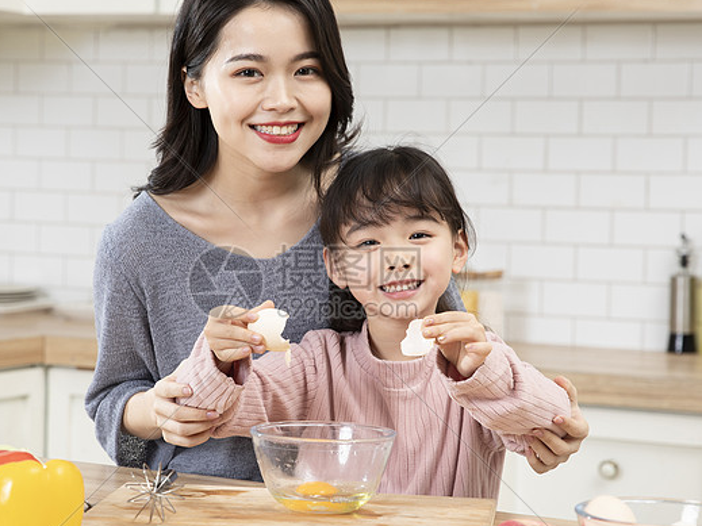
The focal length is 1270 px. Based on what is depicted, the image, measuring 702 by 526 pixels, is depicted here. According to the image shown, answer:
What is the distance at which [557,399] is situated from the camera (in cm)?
166

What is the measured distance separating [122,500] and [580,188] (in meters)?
2.17

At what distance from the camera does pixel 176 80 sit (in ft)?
6.47

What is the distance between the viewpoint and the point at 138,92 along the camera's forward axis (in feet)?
13.0

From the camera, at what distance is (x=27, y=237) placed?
4.17 meters

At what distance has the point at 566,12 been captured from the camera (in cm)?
320

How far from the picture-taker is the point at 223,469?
1.97 metres

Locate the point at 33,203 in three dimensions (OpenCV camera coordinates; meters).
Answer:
(-1.05, -0.20, 4.16)

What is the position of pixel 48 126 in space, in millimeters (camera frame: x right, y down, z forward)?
(-988, -446, 4123)

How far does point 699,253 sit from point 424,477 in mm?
1834

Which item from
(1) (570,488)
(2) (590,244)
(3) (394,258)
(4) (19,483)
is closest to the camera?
(4) (19,483)

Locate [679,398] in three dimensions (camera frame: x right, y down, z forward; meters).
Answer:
(0.74, 0.30, 2.87)

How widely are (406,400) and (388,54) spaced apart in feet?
6.58

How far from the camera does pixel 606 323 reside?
352 cm

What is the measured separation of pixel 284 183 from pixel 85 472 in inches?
21.7

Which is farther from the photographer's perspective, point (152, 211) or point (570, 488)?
point (570, 488)

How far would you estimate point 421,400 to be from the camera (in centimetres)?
185

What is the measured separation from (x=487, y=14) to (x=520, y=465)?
3.75 ft

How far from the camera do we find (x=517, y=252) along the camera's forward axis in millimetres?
3599

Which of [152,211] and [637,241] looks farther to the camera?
[637,241]

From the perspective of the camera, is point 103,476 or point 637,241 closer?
point 103,476

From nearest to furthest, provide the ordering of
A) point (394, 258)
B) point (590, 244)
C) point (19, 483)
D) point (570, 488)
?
point (19, 483) < point (394, 258) < point (570, 488) < point (590, 244)

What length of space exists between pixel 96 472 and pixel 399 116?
6.64 ft
